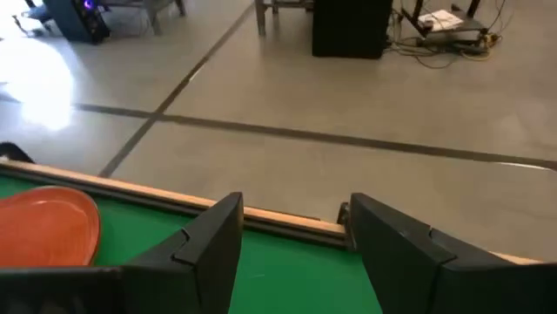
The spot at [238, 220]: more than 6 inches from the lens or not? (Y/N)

N

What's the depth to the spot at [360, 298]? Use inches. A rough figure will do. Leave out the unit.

15

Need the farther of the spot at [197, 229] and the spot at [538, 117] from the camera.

spot at [538, 117]

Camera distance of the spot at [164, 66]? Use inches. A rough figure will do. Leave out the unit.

108

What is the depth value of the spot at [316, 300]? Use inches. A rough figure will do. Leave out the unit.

15

